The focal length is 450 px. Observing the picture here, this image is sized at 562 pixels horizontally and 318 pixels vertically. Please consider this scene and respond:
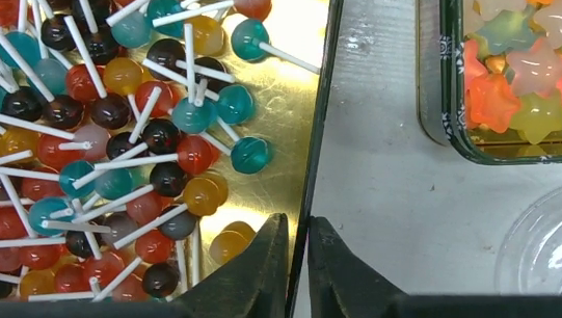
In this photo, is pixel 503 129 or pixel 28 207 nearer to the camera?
pixel 503 129

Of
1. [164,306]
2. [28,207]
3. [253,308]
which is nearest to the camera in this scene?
[164,306]

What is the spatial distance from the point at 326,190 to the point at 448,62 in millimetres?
74

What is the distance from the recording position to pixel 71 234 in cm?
18.0

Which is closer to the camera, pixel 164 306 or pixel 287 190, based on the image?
pixel 164 306

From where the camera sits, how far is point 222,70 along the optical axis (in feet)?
0.56

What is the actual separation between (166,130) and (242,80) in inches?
1.34

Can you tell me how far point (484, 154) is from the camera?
0.419 ft

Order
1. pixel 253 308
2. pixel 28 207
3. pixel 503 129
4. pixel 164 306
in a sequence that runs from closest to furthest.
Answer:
pixel 164 306 → pixel 253 308 → pixel 503 129 → pixel 28 207

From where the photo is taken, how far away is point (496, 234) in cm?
17.9

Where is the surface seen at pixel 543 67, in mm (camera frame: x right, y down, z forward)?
(94, -33, 156)

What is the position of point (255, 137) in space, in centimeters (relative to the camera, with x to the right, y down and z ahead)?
(-1.0, -0.8, 17.5)

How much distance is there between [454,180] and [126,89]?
0.13 m

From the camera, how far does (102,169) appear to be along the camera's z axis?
0.17 metres

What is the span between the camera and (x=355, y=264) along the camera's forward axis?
99 millimetres

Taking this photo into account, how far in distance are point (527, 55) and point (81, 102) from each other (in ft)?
0.54

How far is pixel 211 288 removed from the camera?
8.6 cm

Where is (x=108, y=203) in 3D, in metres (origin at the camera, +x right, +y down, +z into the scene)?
(-0.066, 0.017, 0.176)

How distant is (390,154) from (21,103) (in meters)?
0.14

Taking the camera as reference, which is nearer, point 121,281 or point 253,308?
point 253,308

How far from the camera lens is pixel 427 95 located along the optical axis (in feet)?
0.52

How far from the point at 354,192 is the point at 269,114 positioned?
1.84 inches

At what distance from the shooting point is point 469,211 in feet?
0.59
